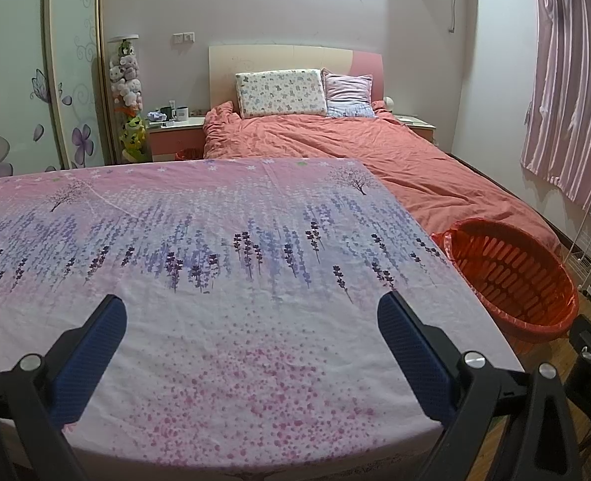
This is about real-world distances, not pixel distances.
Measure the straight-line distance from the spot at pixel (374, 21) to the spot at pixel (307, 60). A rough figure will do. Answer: 0.79 m
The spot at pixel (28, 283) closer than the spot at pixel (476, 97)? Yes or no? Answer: Yes.
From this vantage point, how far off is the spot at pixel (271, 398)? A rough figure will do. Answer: 0.22 m from the camera.
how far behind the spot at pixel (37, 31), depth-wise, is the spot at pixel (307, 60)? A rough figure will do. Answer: About 1.26 m.
